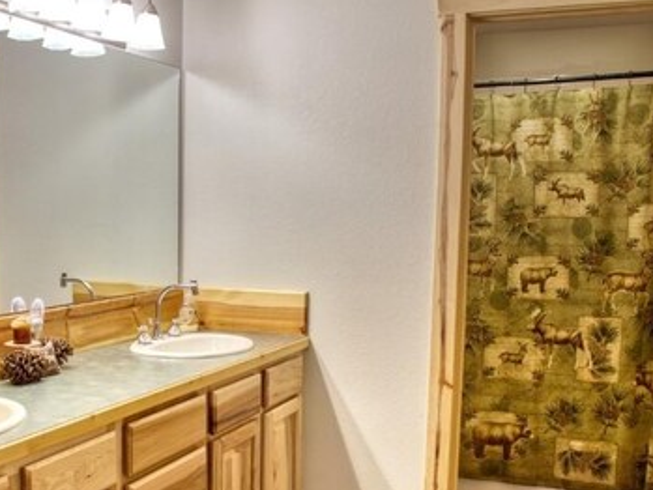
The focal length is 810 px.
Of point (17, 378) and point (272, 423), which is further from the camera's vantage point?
point (272, 423)

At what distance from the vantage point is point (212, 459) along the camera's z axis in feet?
7.68

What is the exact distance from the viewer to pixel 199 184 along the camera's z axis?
314 cm

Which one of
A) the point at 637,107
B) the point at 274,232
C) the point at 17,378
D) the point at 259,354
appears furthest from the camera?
the point at 637,107

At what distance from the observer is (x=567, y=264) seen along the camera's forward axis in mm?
3735

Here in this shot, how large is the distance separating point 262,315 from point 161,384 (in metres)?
1.00

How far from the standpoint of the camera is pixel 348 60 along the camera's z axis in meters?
2.96

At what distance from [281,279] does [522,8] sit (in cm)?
122

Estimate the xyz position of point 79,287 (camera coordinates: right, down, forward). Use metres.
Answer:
(-0.83, 0.14, 2.65)

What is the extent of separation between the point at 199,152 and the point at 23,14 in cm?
96

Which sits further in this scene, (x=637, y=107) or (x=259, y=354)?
(x=637, y=107)

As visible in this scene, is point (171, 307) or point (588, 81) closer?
point (171, 307)

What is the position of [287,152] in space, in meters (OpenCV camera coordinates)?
(-0.15, -0.34, 3.03)

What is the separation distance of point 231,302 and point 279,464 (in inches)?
26.0

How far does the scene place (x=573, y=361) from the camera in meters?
3.75

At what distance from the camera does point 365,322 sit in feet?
9.77

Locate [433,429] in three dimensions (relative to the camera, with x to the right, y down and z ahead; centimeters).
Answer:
(37, 65, 291)

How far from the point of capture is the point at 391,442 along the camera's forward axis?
2.97m

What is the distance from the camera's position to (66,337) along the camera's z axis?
2505 millimetres

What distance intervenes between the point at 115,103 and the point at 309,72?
71 centimetres

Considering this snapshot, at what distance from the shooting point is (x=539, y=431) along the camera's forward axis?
12.5ft

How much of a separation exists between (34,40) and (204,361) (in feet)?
3.62

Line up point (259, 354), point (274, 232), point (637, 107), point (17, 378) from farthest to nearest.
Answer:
point (637, 107) > point (274, 232) > point (259, 354) > point (17, 378)
